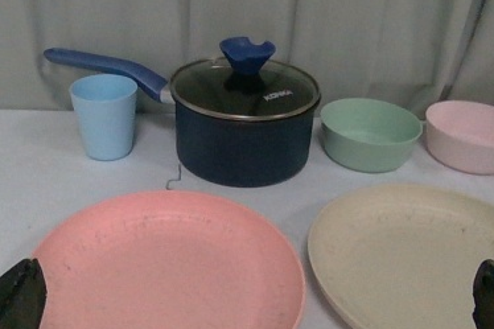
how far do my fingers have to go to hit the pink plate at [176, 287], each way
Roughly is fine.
0.03 m to the left, 0.25 m down, 0.25 m forward

